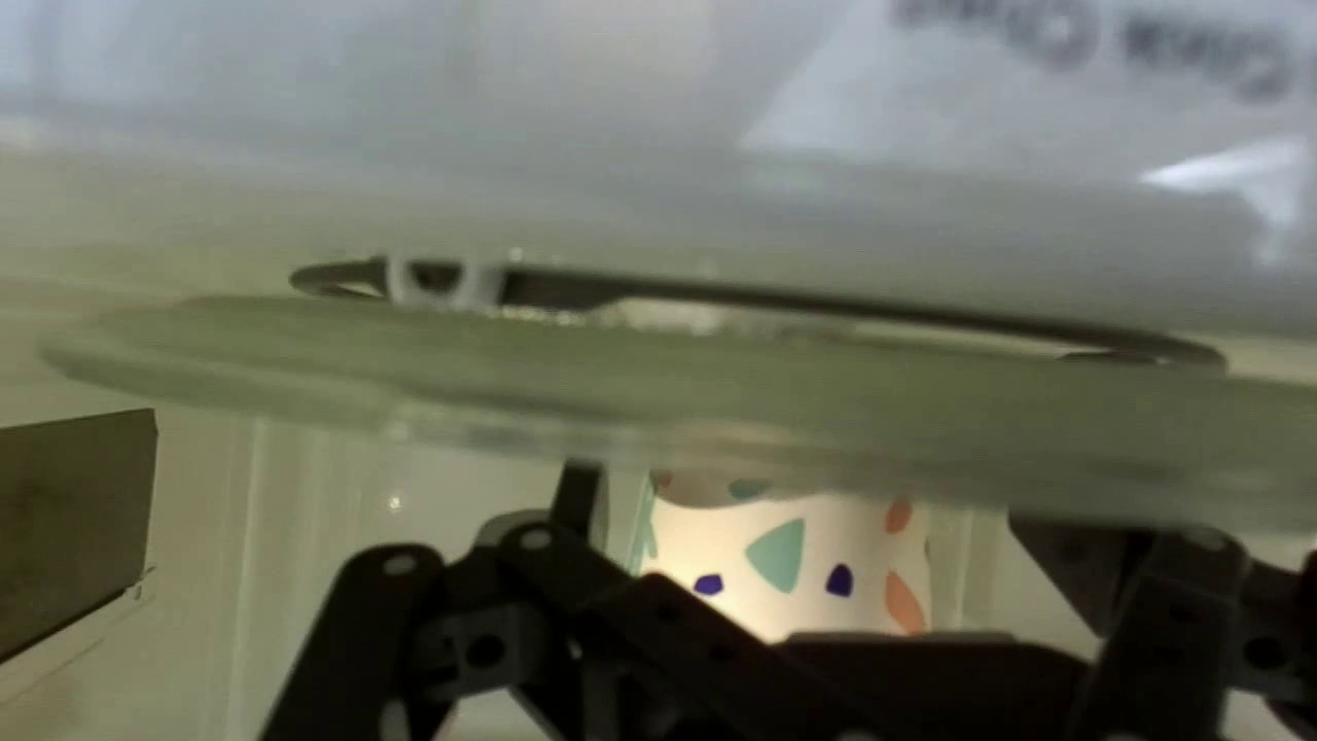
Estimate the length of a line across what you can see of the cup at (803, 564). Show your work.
Physical size ≈ 6.2 cm
Opposite edges: (635, 543), (931, 581)
Size in pixels = √((931 − 635)² + (581 − 543)²) = 298 px
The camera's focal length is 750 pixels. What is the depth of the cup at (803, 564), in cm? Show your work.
Depth = focal length × physical size / size in pixels = 750 × 6.2 / 298 = 15.6 cm
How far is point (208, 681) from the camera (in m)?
0.274
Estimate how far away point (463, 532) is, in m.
0.339
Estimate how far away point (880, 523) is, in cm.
14.6
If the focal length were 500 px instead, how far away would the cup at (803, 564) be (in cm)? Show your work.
Depth = focal length × physical size / size in pixels = 500 × 6.2 / 298 = 10.4 cm
